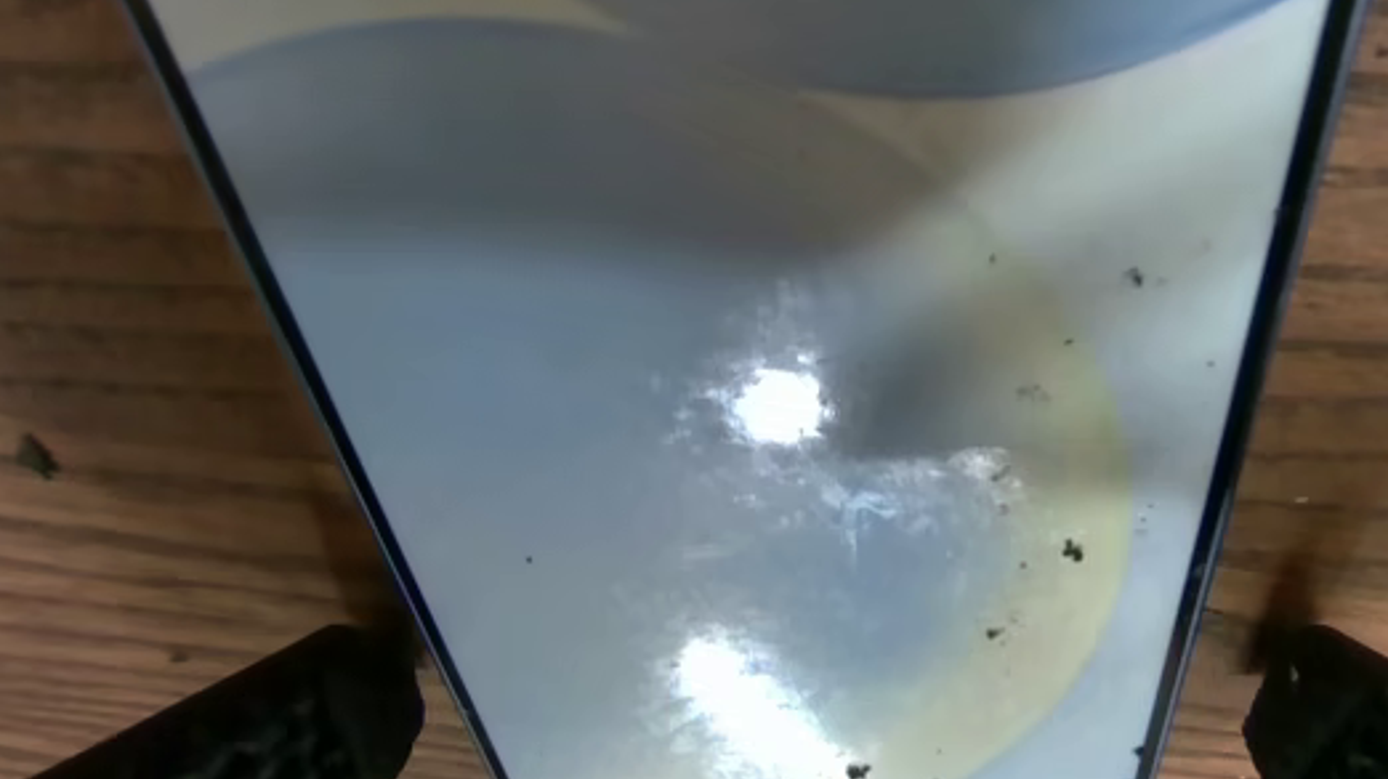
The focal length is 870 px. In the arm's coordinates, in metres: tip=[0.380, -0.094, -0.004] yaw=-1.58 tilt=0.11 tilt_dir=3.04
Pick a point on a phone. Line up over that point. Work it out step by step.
Phone: at (764, 198)
Spot straight below the gripper: (791, 676)
Error right in the picture ≈ -0.003 m
Error up in the picture ≈ 0.056 m
Picture right, in the arm's axes = (cos(yaw), sin(yaw)) = (cos(-1.58), sin(-1.58)) = (-0.009, -1.000)
Picture up, in the arm's axes = (-sin(yaw), cos(yaw)) = (1.000, -0.009)
Move = error right × picture right + error up × picture up = -0.003 × (-0.009, -1.000) + 0.056 × (1.000, -0.009) = (0.056, 0.002) m
New position = tip + move = (0.380, -0.094) + (0.056, 0.002) = (0.436, -0.092) m
Length of the move = √(0.056² + 0.002²) = 0.056 m
Lined up before moving (within 0.02 m)? 0.056 ≥ 0.02, so no
